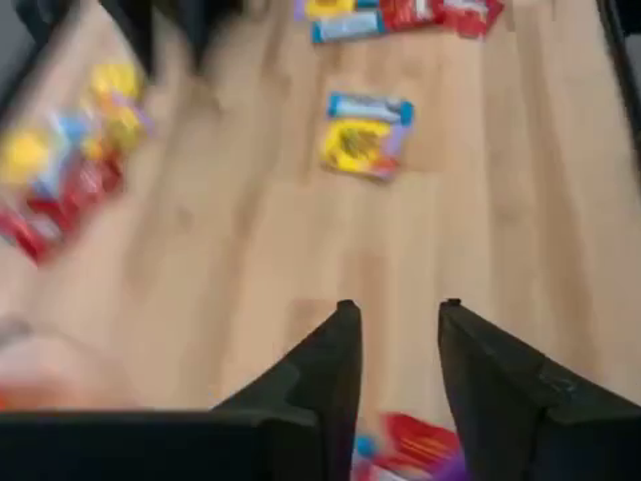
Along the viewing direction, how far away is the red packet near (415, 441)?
12.3 inches
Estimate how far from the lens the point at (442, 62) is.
19.3 inches
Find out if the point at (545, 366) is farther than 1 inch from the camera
yes
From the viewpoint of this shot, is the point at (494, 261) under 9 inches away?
no
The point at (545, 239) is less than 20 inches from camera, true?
yes
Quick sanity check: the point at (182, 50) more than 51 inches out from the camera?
no
